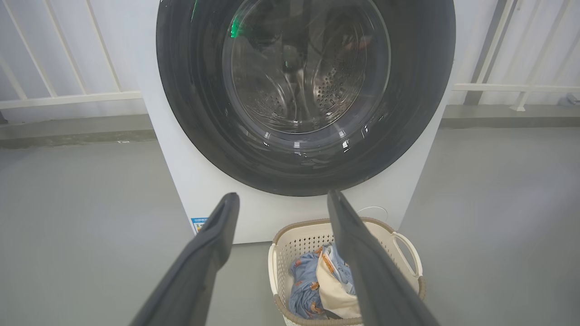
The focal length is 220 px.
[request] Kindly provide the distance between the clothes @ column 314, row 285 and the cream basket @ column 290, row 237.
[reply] 119 mm.
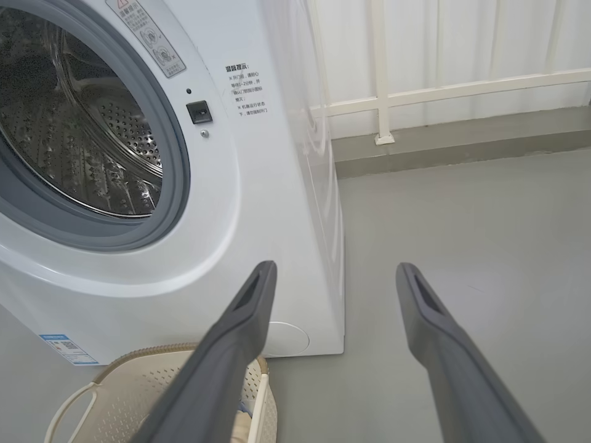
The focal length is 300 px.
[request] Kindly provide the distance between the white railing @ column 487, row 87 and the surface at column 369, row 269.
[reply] 864 mm.
